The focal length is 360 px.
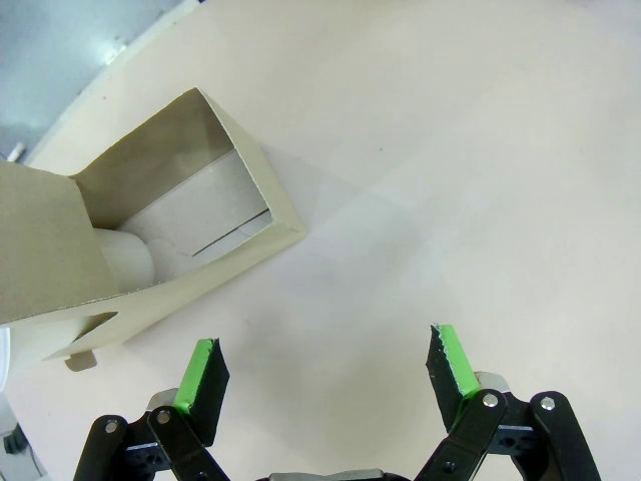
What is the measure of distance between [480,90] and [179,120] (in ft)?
0.683

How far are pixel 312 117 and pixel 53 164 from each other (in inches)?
10.16

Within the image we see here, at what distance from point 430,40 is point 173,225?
9.58 inches

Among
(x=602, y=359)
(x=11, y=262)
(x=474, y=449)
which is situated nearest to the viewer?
(x=474, y=449)

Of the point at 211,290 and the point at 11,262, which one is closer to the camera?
the point at 11,262

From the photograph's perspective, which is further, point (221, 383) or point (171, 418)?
point (221, 383)

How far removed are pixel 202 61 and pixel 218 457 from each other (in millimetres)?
319

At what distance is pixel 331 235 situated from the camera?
0.242 meters

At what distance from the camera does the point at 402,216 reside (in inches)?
9.32

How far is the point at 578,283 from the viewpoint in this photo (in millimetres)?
216

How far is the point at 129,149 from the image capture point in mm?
178

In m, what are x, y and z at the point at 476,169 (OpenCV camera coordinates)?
(0.108, -0.052, 0.232)

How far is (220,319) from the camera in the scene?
0.815 ft

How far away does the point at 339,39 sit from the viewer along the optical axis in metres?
0.252

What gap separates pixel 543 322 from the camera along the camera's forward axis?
0.715 ft

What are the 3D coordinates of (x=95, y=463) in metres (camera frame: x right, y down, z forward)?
(-0.059, 0.057, 0.070)

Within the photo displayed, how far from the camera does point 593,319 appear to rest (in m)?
0.212

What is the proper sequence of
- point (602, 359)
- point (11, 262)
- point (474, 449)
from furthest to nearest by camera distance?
point (602, 359), point (11, 262), point (474, 449)

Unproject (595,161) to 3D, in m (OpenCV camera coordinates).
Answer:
(0.213, -0.065, 0.219)

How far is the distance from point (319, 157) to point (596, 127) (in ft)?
0.739

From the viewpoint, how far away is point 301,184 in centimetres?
24.7

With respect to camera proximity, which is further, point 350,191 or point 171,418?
point 350,191

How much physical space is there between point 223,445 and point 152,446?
18.4cm
